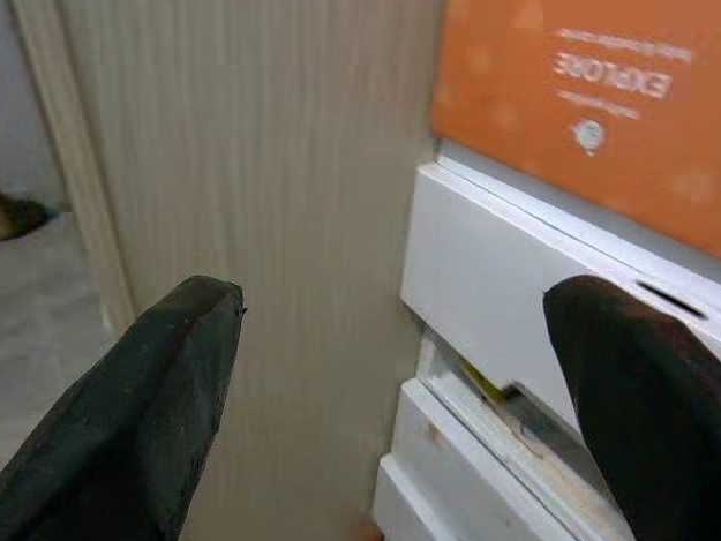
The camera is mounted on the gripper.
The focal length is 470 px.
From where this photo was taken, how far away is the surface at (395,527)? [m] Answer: About 0.642 metres.
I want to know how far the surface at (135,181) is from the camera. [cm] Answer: About 27.3 centimetres.
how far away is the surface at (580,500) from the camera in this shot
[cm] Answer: About 41.7 centimetres.
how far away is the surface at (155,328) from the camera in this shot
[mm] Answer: About 70 millimetres.
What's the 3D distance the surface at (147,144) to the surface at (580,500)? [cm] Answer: About 44.7 centimetres.
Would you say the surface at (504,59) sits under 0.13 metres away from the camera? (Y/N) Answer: N.
